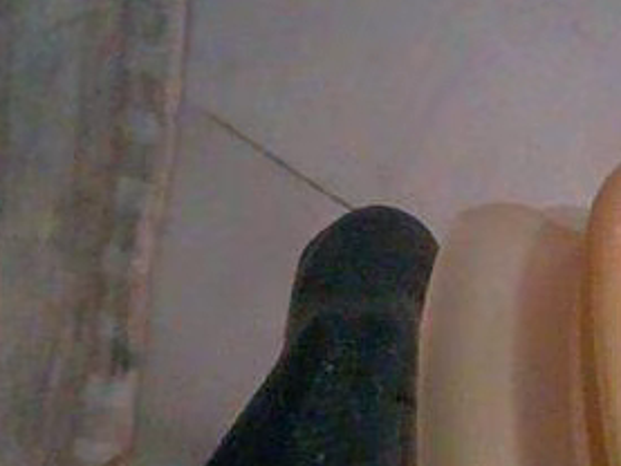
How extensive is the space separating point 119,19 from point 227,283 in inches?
8.34

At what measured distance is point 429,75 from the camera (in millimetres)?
635

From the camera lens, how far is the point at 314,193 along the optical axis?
2.249 ft

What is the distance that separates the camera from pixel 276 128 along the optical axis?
0.684 m

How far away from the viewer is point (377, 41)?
643mm

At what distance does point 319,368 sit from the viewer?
0.073m

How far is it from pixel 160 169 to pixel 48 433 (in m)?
0.246

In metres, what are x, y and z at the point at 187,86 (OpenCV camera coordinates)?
(-0.089, -0.109, 0.699)

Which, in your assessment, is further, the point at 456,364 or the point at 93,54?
the point at 93,54

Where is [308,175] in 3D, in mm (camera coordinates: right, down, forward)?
(0, -43, 683)

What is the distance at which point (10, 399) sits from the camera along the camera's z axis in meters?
0.798

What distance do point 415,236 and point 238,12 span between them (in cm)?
60.5

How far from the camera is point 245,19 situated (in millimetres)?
674

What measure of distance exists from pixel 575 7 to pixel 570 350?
0.554m

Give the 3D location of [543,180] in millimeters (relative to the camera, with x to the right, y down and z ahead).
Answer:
(163, -37, 622)

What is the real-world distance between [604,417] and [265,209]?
24.90 inches

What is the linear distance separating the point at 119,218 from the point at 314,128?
0.172 m

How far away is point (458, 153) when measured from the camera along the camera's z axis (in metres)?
0.639

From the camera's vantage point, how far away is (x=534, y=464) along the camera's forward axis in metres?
0.072
